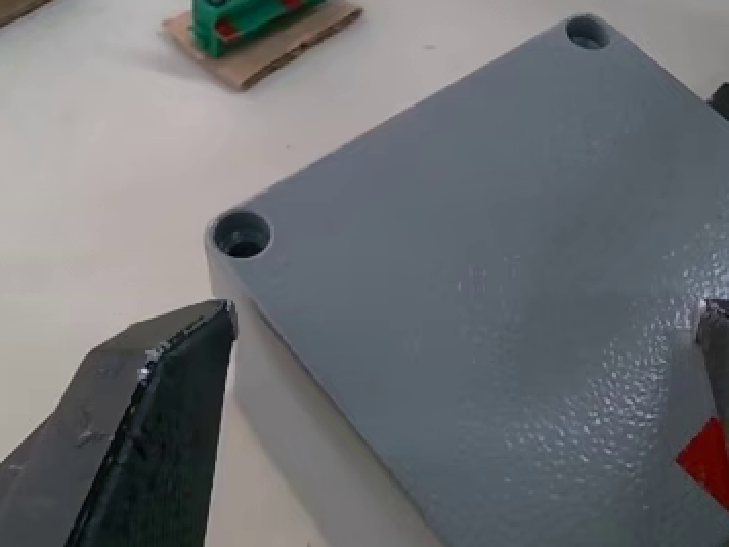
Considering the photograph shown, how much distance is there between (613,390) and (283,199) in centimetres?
5.3

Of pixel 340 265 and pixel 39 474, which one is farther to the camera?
pixel 340 265

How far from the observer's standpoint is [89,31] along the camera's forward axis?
0.700 feet

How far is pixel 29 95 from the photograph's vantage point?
0.646 ft

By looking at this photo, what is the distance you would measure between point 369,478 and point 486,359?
22mm

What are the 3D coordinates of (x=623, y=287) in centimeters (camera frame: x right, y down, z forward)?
(3.5, 0.2, 10.9)

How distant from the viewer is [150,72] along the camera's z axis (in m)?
0.208

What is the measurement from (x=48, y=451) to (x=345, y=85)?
0.166 metres

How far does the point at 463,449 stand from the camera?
0.099 metres

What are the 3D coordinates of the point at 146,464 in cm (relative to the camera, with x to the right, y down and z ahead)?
(-1.9, 1.6, 7.1)

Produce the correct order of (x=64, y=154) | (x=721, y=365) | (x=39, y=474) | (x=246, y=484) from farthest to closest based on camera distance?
(x=64, y=154), (x=246, y=484), (x=721, y=365), (x=39, y=474)

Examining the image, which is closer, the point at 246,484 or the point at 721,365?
the point at 721,365

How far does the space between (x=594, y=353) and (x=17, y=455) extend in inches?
2.75

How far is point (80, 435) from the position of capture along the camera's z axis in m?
0.068

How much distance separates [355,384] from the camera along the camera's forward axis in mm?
102

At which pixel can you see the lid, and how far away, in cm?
(553, 326), 10.6 cm

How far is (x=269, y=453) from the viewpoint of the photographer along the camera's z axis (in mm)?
148

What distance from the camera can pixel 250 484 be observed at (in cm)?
14.8
